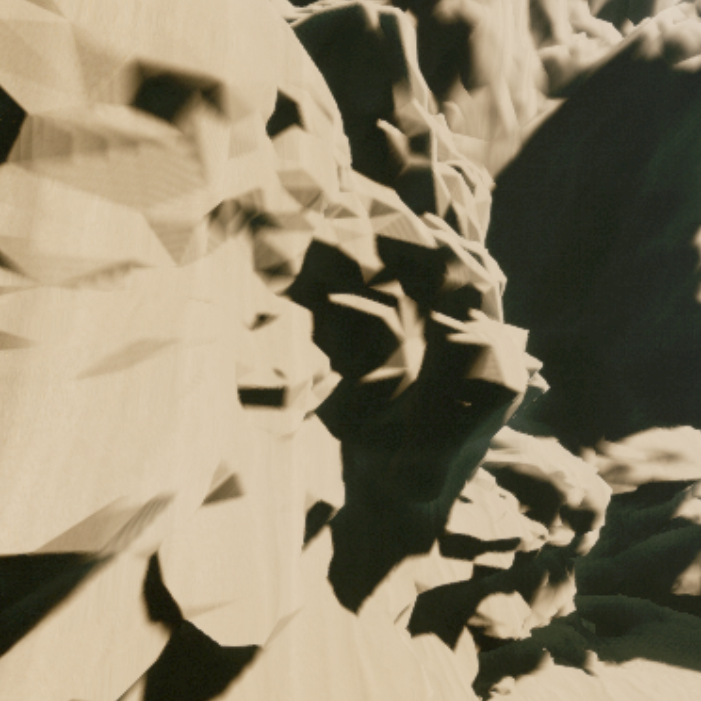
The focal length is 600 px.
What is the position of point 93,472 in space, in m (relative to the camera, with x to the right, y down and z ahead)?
(-2.23, 1.03, 5.76)

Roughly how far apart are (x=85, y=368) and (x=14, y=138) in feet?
7.18

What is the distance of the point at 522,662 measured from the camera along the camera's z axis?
76.2 feet

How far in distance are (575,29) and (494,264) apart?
17850 millimetres

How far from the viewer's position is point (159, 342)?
23.6ft

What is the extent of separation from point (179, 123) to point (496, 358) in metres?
8.15

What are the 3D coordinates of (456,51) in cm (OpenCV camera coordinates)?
(379, -1058, 2002)

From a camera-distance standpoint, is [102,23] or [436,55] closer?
[102,23]

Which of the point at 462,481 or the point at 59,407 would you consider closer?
the point at 59,407

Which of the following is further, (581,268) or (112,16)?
(581,268)

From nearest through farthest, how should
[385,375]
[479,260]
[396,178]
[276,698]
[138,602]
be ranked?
[138,602] < [276,698] < [385,375] < [479,260] < [396,178]

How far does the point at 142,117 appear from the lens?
6530 millimetres

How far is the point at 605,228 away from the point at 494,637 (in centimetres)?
1759

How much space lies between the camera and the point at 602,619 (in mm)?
39806

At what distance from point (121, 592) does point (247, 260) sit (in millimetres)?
5569

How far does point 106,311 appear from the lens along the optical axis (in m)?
6.66

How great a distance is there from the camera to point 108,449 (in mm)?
6058

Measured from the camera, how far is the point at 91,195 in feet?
21.2

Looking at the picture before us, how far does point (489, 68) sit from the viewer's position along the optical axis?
68.2 feet

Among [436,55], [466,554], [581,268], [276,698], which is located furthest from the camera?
[581,268]

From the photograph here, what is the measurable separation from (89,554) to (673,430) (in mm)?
28313

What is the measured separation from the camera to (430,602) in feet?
57.1

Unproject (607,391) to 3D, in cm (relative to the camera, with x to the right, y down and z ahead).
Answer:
(1225, 184, 2772)
